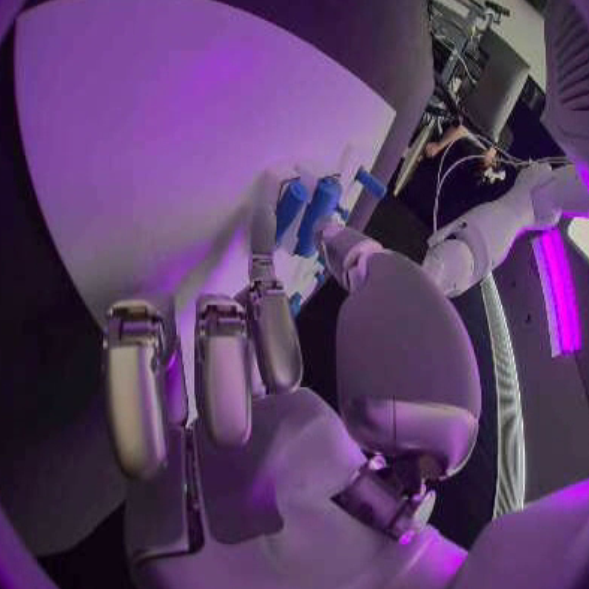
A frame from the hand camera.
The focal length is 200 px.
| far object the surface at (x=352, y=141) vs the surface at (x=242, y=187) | The surface at (x=352, y=141). |
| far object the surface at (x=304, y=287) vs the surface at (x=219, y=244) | The surface at (x=304, y=287). |
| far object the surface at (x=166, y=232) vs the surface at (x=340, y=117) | The surface at (x=340, y=117). |
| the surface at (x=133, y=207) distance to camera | 62 millimetres. |
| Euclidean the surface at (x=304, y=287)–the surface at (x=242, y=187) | 282 millimetres. |
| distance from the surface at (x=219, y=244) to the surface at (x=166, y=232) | 39 millimetres. |
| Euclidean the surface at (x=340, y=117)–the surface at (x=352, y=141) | 47 millimetres. |
